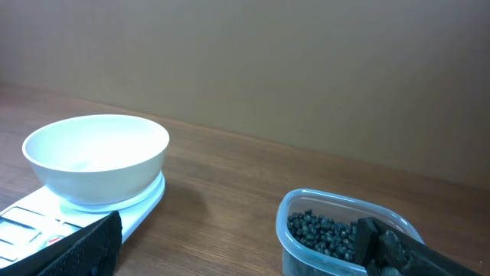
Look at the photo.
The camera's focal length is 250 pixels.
Input: Pulling the bowl at pixel (94, 154) to centre it in the picture: is the trailing edge its left or right side?
Output: Left
Input: Turning the picture 90 degrees anticlockwise into portrait, which half would hold the scale at pixel (43, 218), the top or bottom?
Output: Bottom
